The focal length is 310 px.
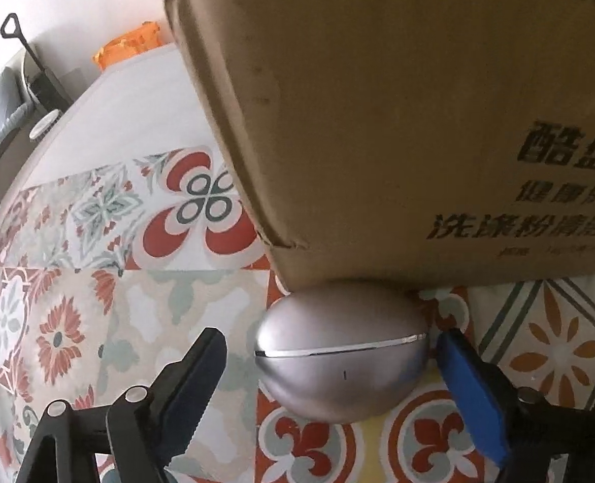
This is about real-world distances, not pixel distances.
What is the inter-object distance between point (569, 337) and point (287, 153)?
0.149 m

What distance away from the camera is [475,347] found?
11.1 cm

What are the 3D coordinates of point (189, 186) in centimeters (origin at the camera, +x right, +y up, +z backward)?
(-7.0, 3.5, -19.1)

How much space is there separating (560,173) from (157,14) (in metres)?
1.589

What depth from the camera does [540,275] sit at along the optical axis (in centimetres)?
11.0

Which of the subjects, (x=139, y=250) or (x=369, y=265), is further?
(x=139, y=250)

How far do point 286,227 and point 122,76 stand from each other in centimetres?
45.3

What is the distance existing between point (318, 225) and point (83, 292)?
0.538 ft

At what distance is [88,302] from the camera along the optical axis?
156 millimetres

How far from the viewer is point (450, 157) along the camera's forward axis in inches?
2.33

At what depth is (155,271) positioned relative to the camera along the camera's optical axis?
159 mm

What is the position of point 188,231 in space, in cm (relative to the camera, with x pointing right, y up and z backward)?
(-6.2, 0.6, -17.0)

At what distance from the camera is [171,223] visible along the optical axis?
0.176 metres

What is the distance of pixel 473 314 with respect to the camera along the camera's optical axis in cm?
11.8

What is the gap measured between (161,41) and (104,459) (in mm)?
1528

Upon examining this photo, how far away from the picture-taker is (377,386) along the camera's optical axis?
0.090 meters

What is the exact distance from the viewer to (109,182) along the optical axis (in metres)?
0.214

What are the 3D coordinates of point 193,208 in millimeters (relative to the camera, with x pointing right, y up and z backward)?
(-62, 20, -180)

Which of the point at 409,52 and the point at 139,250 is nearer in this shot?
the point at 409,52

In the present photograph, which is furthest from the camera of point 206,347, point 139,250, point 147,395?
point 139,250

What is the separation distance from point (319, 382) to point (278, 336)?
0.069 feet

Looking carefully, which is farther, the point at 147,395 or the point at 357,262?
the point at 357,262

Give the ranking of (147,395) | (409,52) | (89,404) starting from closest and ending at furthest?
(409,52)
(147,395)
(89,404)
